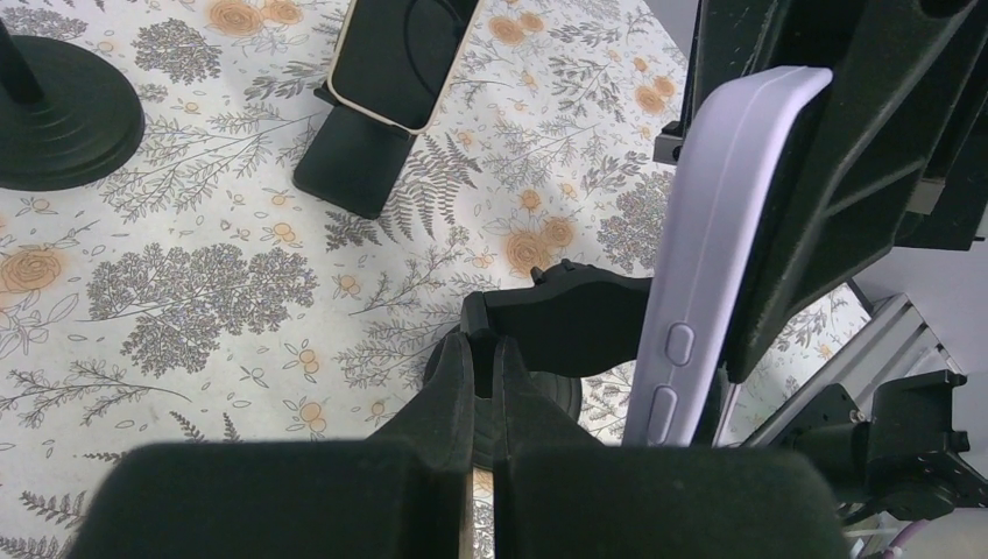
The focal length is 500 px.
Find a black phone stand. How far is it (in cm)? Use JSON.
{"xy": [347, 169], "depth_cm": 39.0}
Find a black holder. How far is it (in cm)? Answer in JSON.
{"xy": [70, 104], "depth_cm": 32.2}
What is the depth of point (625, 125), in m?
0.545
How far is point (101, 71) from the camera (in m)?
0.341
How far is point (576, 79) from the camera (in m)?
0.543
